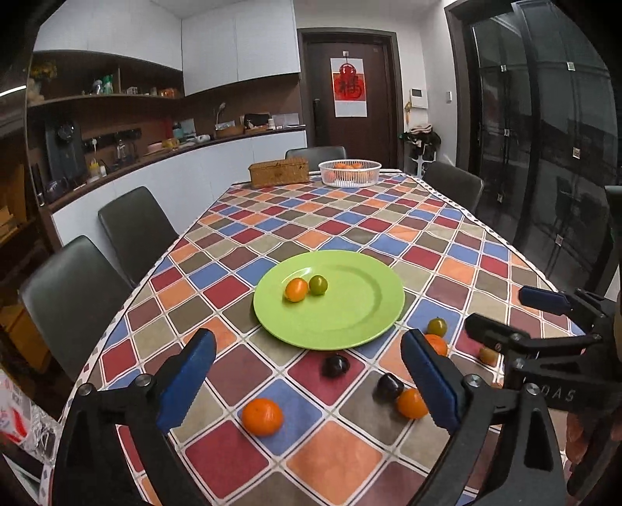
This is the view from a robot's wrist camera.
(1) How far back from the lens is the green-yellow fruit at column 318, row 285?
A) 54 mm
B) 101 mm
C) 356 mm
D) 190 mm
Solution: C)
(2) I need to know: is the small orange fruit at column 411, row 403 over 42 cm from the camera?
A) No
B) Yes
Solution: A)
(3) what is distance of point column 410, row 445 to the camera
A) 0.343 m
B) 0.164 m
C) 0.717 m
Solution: B)
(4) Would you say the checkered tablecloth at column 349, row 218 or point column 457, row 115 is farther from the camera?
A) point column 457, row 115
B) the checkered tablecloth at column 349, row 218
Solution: A)
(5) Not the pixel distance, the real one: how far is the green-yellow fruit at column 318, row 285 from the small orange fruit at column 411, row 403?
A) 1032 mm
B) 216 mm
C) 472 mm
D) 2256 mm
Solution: B)
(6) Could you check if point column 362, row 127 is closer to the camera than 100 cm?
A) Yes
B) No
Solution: B)
